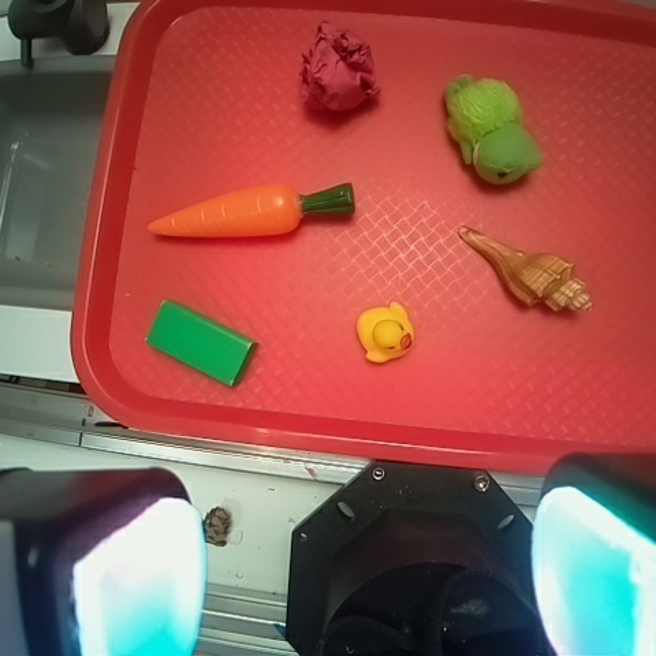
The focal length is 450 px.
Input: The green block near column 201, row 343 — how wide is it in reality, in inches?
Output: About 1.2 in across.
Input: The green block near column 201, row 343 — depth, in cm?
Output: About 27.0 cm from the camera.
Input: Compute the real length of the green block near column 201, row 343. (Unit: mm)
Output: Estimated 63 mm.
